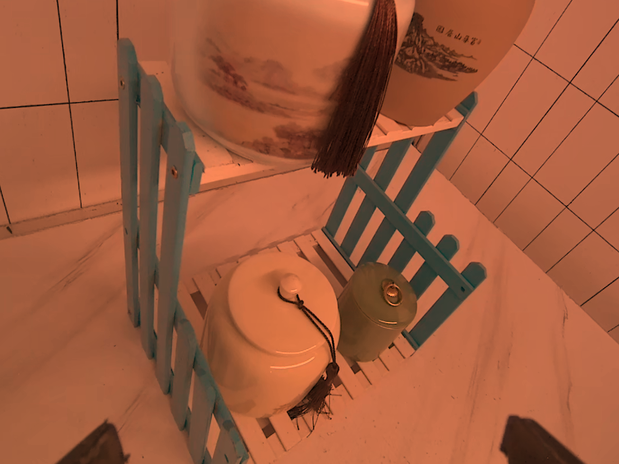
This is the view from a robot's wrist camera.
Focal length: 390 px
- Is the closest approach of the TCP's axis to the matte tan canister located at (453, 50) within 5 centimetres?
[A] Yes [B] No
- [B]
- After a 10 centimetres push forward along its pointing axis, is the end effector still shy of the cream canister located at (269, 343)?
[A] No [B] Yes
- [B]
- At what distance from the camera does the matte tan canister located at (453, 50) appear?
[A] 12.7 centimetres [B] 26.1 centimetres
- [B]
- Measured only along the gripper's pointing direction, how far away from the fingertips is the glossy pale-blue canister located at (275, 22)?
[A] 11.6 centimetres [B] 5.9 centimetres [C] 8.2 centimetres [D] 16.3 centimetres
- [A]
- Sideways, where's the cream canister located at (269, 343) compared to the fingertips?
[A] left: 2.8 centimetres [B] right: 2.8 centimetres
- [A]
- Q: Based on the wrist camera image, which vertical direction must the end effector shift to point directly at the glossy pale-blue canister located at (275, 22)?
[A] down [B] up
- [B]
